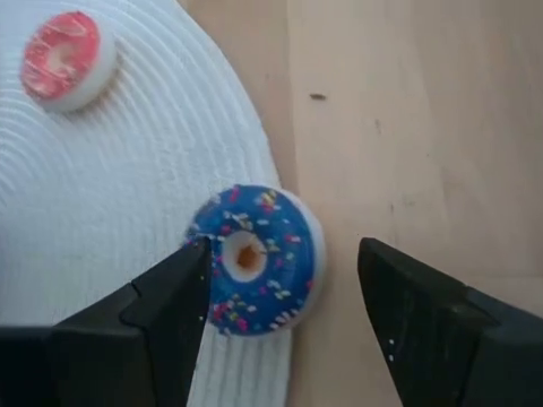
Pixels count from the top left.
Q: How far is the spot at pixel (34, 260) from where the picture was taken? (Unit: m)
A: Measured from the camera, the spot at pixel (34, 260) is 0.164 m away.
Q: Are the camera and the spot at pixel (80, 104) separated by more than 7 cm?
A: Yes
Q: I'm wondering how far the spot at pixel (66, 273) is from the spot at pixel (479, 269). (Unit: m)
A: As the crow flies, the spot at pixel (479, 269) to the spot at pixel (66, 273) is 0.160 m.
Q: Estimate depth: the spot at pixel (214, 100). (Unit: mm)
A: Looking through the camera, the spot at pixel (214, 100) is about 153 mm away.
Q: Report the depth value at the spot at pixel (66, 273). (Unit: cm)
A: The estimated depth of the spot at pixel (66, 273) from the camera is 15.6 cm.
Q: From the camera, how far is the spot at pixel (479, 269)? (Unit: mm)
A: In camera coordinates, the spot at pixel (479, 269) has a depth of 115 mm.
